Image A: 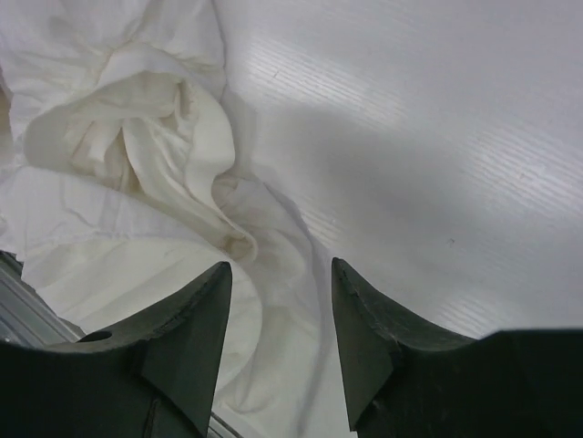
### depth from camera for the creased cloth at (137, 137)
about 27 centimeters

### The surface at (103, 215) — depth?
about 23 centimeters

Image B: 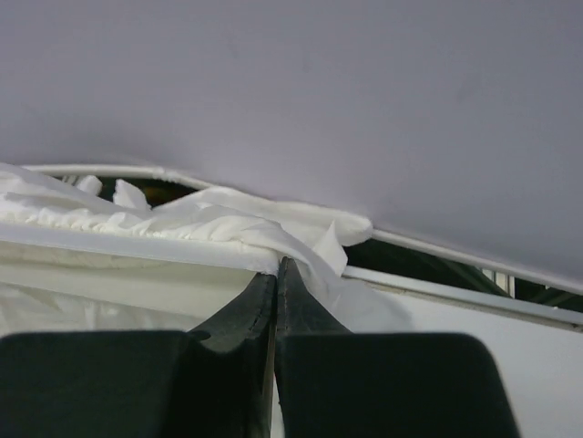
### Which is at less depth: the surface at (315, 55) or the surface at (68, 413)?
the surface at (68, 413)

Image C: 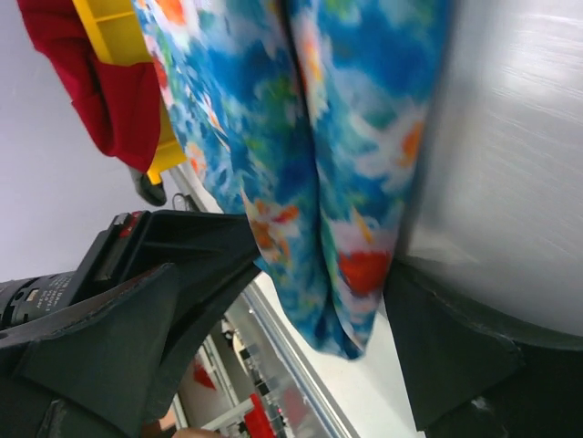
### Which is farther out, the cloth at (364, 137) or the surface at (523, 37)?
the cloth at (364, 137)

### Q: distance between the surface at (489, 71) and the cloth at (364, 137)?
about 3 centimeters

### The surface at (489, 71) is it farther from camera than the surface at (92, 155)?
no

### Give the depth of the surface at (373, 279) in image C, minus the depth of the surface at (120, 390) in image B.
9 centimeters

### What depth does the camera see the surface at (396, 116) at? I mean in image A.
about 23 centimeters

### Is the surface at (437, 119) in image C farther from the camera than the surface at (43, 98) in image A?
no

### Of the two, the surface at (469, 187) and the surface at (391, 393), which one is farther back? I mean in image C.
the surface at (391, 393)

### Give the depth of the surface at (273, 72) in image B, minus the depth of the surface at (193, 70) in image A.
-6 centimeters

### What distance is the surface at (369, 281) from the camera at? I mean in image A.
about 25 centimeters

